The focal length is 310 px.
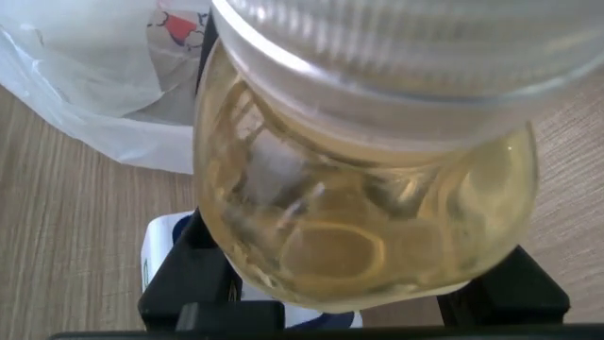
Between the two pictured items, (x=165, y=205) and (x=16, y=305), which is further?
(x=165, y=205)

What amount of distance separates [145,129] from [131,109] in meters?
0.072

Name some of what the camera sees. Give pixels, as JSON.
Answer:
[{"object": "scanner", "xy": [156, 259]}, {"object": "bottle", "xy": [364, 217]}]

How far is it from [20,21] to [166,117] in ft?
0.419

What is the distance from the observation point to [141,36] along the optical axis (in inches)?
12.57

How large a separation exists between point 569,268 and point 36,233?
0.419 m

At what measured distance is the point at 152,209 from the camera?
0.232 metres

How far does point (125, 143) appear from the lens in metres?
0.222

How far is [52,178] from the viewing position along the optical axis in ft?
0.704

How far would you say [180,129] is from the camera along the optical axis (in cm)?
21.8

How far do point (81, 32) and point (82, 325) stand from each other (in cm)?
25.2

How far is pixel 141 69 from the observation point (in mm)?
301

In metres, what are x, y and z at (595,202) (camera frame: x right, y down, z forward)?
(0.251, 0.028, 0.258)

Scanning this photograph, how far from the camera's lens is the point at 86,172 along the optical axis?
227 millimetres

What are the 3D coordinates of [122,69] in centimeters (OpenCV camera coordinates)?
(-17.0, -9.5, 29.0)

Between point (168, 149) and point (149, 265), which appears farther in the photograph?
point (168, 149)

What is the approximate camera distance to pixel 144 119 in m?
0.268

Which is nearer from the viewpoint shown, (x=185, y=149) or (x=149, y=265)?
(x=149, y=265)
